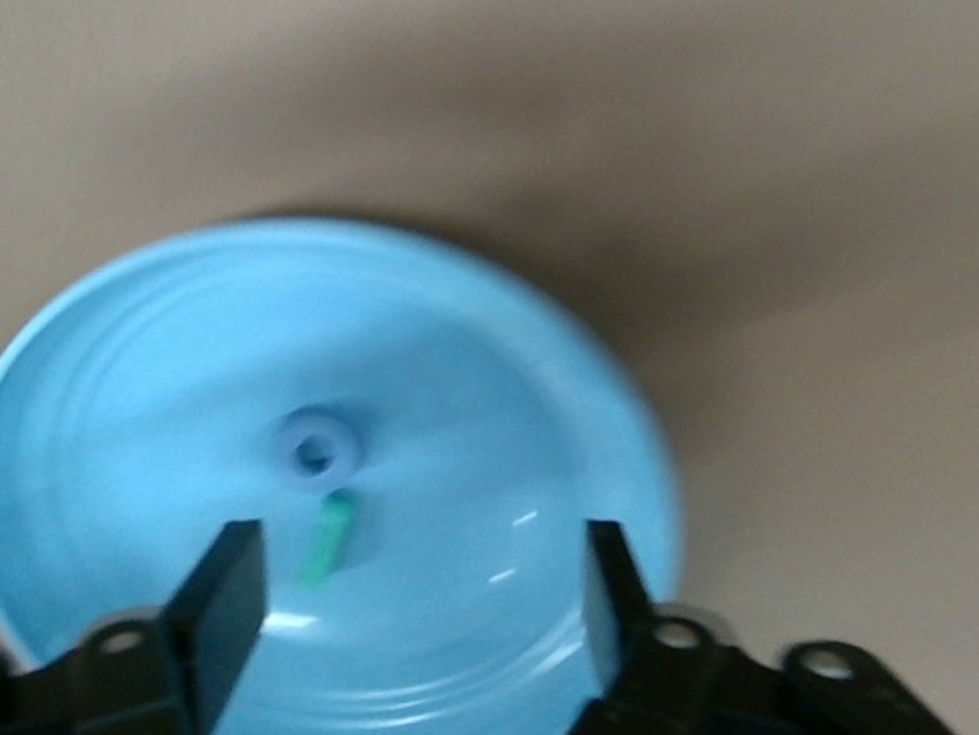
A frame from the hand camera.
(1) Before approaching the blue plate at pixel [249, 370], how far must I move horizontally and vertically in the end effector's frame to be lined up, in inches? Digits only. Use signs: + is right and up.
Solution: (-2.1, 1.0)
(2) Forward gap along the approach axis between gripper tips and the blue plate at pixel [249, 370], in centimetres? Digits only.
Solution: 5.9
